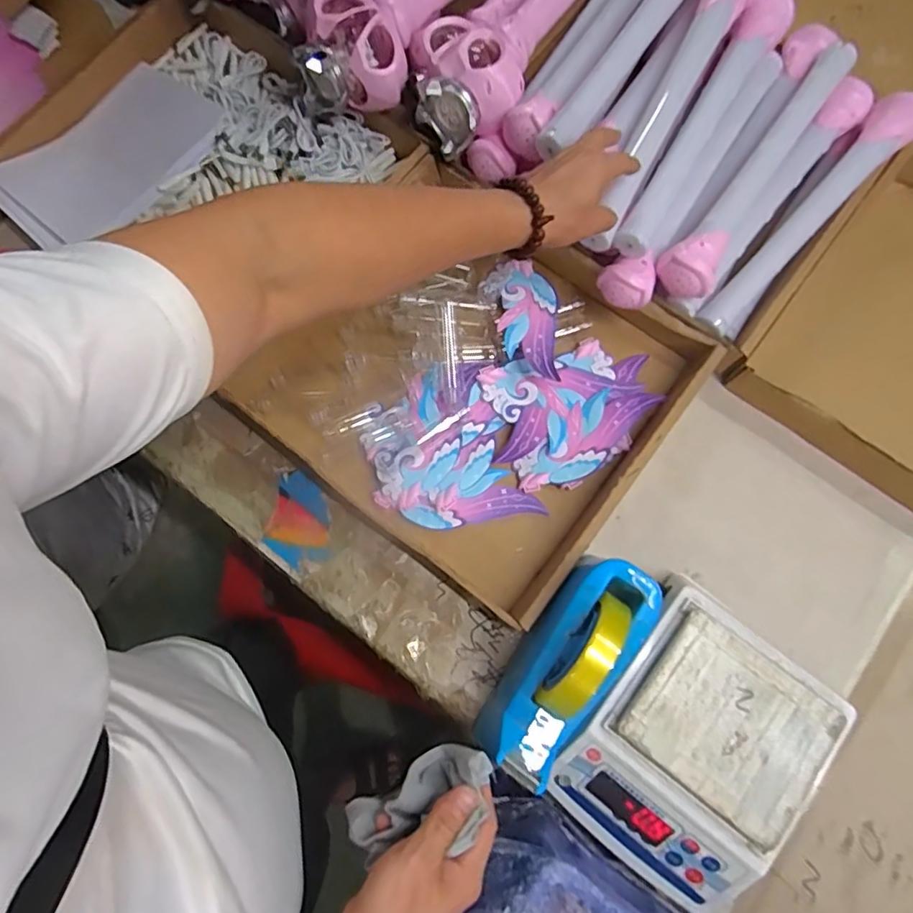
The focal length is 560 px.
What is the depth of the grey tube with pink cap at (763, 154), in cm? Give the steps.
Opposite edges: (856, 53), (668, 296)
True size ≈ 30.7 cm
Size in the image = √((856 − 668)² + (296 − 53)²) = 307 px
Distance = focal length × true size ÷ size in the image = 560 × 30.7 ÷ 307 = 56.0 cm
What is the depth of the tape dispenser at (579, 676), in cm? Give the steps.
Opposite edges: (635, 565), (497, 766)
True size ≈ 20.9 cm
Size in the image = √((635 − 497)² + (766 − 565)²) = 244 px
Distance = focal length × true size ÷ size in the image = 560 × 20.9 ÷ 244 = 48.0 cm
